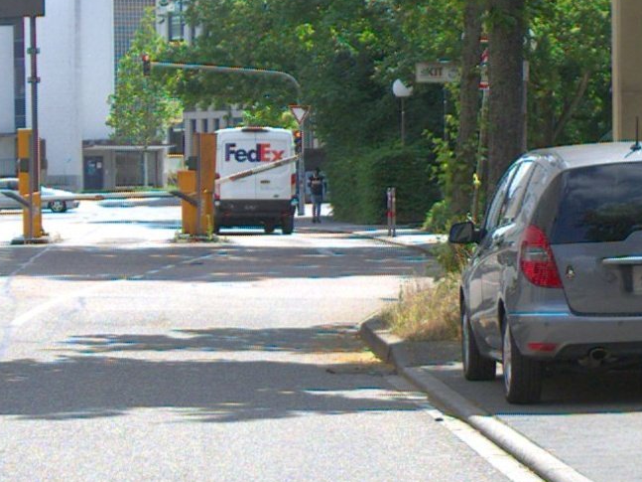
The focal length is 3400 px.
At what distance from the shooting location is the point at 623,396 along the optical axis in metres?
21.8

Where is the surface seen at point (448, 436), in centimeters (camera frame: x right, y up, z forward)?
(72, -110, 1931)

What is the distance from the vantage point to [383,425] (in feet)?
66.5

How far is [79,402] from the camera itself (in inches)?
863

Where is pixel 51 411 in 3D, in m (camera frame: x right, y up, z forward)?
(-1.67, -1.05, 21.01)

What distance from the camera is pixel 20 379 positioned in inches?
952

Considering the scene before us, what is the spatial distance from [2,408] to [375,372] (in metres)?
5.03

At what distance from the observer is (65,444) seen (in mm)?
18530

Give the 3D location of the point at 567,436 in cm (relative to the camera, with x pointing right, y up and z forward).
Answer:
(133, -105, 1849)

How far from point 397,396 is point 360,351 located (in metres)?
5.39

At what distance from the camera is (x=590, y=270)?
67.9 feet

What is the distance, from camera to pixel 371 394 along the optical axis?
23.1 m

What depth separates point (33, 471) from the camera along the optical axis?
16.7 meters

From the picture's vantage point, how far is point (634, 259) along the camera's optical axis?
814 inches
